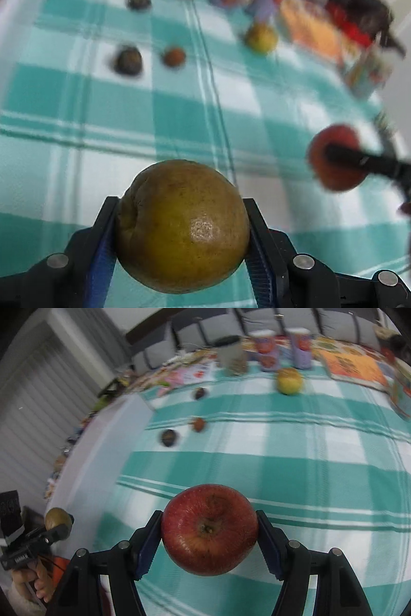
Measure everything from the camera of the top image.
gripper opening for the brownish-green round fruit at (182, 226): 5 centimeters
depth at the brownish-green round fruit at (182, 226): 8 centimeters
